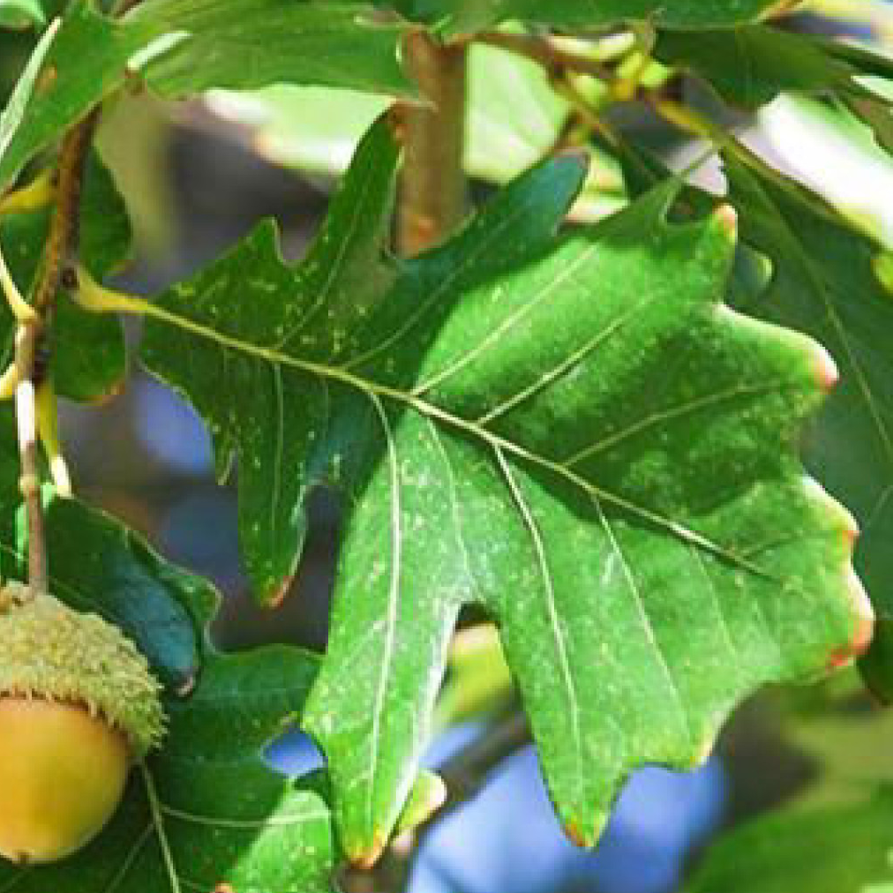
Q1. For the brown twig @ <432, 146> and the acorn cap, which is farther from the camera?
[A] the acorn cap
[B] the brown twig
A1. B

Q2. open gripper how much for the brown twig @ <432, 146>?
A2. 0.7cm.

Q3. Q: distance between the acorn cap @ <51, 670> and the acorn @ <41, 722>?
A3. 0.6cm.

